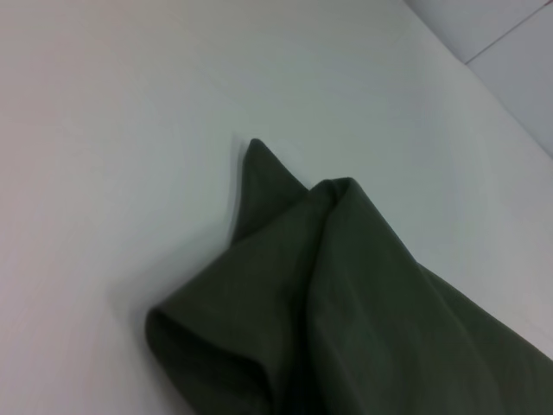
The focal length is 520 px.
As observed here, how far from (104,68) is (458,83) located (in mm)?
693

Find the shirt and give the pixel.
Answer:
(346, 303)

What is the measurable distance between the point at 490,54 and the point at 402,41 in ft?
0.999

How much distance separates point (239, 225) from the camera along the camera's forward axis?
0.267 metres

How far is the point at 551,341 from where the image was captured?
0.514 meters

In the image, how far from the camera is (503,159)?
77.7 centimetres

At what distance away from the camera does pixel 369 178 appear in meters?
0.414

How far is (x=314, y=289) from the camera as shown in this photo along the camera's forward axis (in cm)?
24.1

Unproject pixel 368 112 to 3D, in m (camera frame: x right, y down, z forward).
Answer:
(0.090, -0.091, 0.488)

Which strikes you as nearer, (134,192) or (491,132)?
(134,192)

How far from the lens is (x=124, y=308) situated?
197 mm

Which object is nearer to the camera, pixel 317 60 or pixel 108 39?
pixel 108 39

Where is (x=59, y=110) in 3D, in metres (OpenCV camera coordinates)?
(-0.090, -0.043, 0.226)

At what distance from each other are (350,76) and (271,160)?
0.234m

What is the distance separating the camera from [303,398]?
217 millimetres

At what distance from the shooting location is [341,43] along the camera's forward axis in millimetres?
536

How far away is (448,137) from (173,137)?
0.450 m

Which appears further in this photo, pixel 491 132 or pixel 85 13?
pixel 491 132
